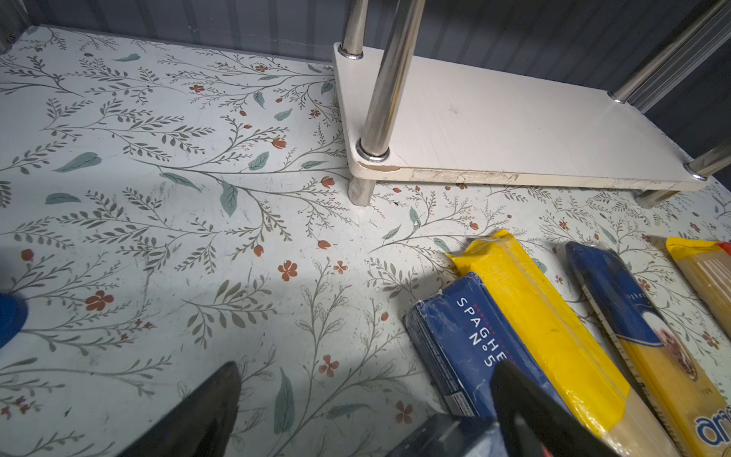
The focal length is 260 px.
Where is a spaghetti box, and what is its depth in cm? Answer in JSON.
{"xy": [463, 335], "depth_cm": 18.4}
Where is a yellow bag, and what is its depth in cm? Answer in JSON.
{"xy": [584, 376], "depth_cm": 20.3}
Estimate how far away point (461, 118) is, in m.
0.289
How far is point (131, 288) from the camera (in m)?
0.188
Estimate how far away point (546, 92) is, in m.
0.380
